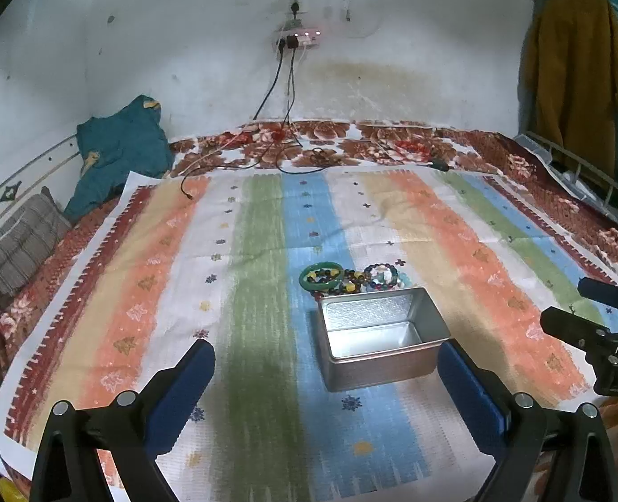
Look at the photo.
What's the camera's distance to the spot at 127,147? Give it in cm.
It's 78.9 centimeters away.

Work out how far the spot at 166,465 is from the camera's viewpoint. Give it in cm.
It's 19.8 centimeters away.

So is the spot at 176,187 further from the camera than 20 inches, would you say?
yep

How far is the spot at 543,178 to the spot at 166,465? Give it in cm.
147.6 centimeters or so.

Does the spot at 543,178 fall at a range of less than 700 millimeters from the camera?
nope

